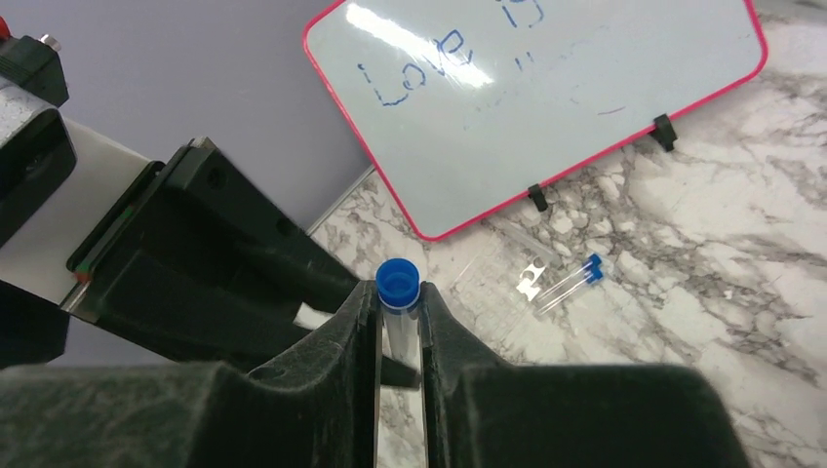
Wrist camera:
Prompt: Estimate depth: the blue cap at (397, 273).
a) 8 inches b) 5 inches
Response: b

Prompt: Distance of the whiteboard at (492, 90) relative to the blue cap at (397, 273)?
a) 16 inches b) 31 inches
Response: a

Prompt: The blue cap at (397, 273) less wide than 1 inch?
a) No b) Yes
Response: b

Prompt: Distance of the whiteboard at (492, 90) from the lens?
a) 40 inches b) 19 inches c) 190 inches d) 88 inches
Response: b

